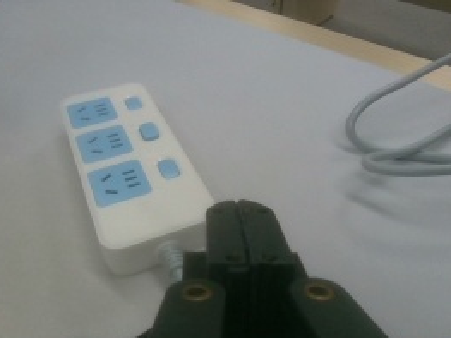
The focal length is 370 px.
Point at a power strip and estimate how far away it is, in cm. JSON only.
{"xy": [150, 201], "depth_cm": 22.4}
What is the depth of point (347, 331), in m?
0.06
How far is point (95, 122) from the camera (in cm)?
27.7
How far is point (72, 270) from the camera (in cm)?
22.8
